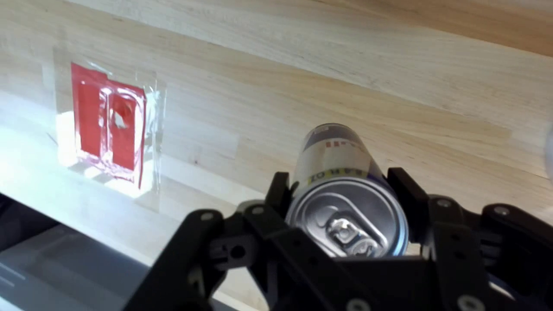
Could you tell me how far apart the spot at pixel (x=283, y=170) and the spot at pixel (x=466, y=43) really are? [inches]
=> 9.1
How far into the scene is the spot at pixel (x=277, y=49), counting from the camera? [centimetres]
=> 34.6
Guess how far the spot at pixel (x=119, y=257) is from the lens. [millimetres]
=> 1233
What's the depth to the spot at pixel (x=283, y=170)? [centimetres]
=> 39.4
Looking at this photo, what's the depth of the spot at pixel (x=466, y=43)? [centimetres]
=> 28.7
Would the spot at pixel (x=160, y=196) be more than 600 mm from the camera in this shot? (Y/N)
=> N
